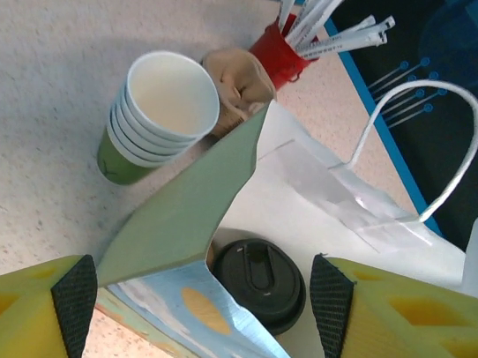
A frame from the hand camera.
Compute the distance from the fingertips to the takeout coffee @ (259, 279). Answer in centimeters. Leave out the unit.
23.0
